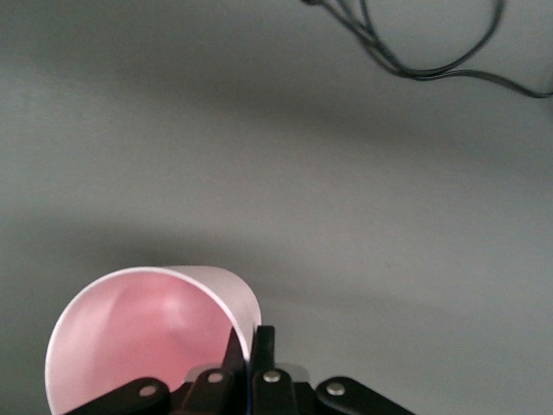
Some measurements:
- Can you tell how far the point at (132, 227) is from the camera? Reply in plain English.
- The camera sees the point at (132, 227) at a depth of 34 centimetres.
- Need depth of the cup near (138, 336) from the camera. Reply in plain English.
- The cup near (138, 336) appears at a camera distance of 18 centimetres.
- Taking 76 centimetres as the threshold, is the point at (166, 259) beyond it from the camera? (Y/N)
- N
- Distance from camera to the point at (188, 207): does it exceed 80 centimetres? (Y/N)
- N
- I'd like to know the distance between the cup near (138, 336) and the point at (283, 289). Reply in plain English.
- The vector from the cup near (138, 336) to the point at (283, 289) has a length of 18 centimetres.
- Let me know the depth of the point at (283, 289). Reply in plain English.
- In camera coordinates, the point at (283, 289) has a depth of 34 centimetres.
